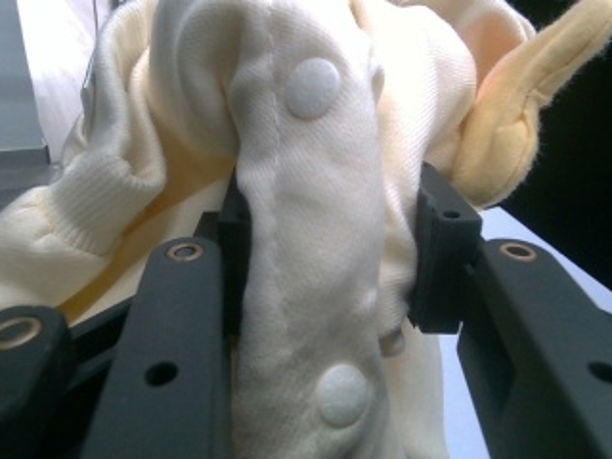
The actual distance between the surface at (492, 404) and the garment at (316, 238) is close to 44 mm.
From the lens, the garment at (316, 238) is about 80 mm away.
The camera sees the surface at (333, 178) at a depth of 81 mm.
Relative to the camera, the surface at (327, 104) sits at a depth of 81 mm.
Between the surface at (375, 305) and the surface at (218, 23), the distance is 67 mm.
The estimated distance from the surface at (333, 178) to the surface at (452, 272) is 32 mm.
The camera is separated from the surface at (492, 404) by 76 mm.
